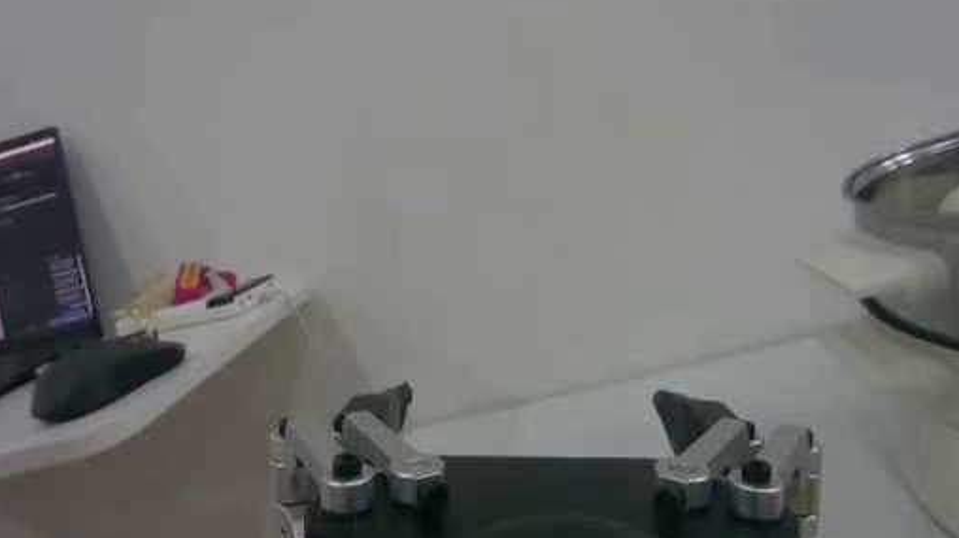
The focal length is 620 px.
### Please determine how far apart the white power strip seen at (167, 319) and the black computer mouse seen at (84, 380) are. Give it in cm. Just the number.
21.6

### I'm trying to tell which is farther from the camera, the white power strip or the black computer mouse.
white power strip

